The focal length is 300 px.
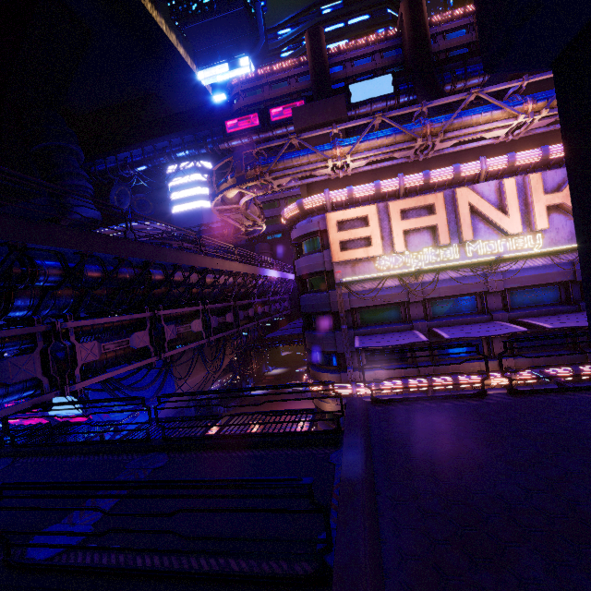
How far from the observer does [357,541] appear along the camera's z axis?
329cm

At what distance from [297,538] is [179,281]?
1435 cm

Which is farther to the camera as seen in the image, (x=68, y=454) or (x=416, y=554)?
(x=68, y=454)

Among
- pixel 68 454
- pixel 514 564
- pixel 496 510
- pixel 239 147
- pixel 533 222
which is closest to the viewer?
pixel 514 564

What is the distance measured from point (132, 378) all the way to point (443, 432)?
21987mm

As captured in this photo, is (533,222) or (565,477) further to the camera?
(533,222)

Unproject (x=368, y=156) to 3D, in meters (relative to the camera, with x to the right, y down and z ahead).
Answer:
(4.60, -8.70, 18.50)

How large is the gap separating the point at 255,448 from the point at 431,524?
4.66 meters

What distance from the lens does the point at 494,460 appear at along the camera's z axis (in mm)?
4527

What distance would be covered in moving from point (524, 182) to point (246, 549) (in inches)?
894

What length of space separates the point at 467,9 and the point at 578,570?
6978cm

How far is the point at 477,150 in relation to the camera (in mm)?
22516

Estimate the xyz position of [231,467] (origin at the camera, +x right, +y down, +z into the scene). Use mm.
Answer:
(-1417, 3802, 6523)

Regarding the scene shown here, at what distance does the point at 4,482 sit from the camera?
14.3ft

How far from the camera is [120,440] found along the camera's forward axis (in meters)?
8.29

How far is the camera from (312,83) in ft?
153

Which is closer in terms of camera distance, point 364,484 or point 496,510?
point 496,510

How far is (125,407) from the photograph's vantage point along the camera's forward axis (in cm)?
2173

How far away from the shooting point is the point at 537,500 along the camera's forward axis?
364cm

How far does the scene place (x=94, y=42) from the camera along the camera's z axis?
54812 millimetres

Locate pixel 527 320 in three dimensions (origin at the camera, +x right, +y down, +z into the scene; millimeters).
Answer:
(13791, 1508, 17547)

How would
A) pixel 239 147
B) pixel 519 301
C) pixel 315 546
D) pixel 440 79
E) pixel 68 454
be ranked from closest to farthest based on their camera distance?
pixel 315 546 → pixel 68 454 → pixel 519 301 → pixel 440 79 → pixel 239 147

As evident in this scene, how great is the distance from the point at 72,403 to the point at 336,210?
61.2 ft
